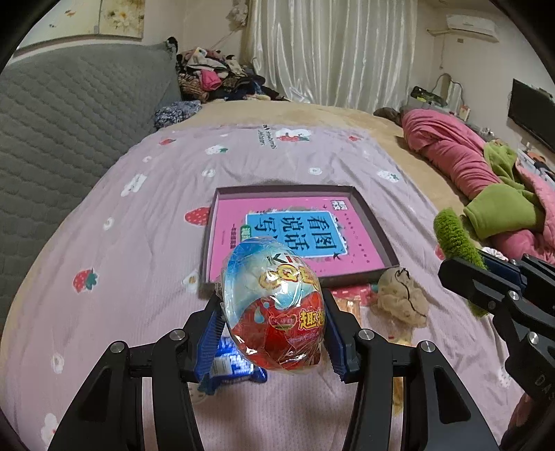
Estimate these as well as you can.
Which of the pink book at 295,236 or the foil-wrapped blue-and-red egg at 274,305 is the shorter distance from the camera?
The foil-wrapped blue-and-red egg, by the look of it.
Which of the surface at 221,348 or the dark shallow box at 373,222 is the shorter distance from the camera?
The surface at 221,348, by the look of it.
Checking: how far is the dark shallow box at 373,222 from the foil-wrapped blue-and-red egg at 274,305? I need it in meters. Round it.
I'd say 0.36 m.
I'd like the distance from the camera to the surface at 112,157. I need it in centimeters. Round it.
The depth is 62 cm.
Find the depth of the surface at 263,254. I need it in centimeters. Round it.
About 10 cm.
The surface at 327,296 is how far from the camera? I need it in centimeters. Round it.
10 cm or so.
